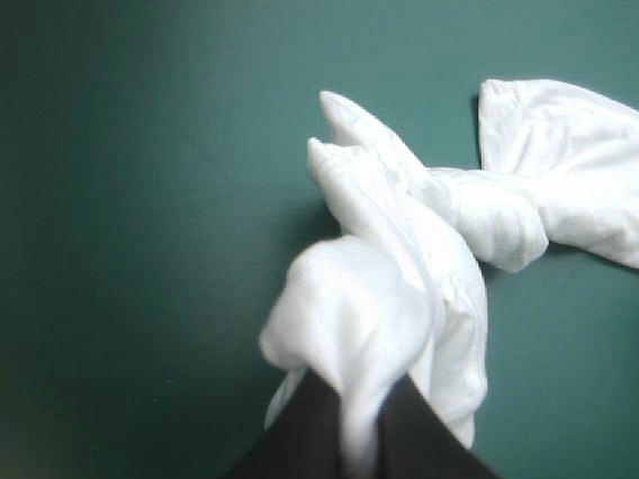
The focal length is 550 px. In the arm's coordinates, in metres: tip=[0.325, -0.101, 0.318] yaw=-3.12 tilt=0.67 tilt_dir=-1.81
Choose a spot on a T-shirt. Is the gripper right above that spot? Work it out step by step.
T-shirt: at (584, 181)
Going straight down, the gripper lands at: (282, 398)
Error right in the image ≈ 0.221 m
Error up in the image ≈ 0.150 m
Image right, in the arm's axes = (cos(yaw), sin(yaw)) = (cos(-3.12), sin(-3.12)) = (-1.000, -0.022)
Image up, in the arm's axes = (-sin(yaw), cos(yaw)) = (0.022, -1.000)
Move = error right × image right + error up × image up = 0.221 × (-1.000, -0.022) + 0.150 × (0.022, -1.000) = (-0.218, -0.155) m
Target = tip + move = (0.325, -0.101) + (-0.218, -0.155) = (0.107, -0.256) m
Length of the move = √((-0.218)² + (-0.155)²) = 0.267 m
Lined up (within 0.02 m)? 0.267 ≥ 0.02, so no
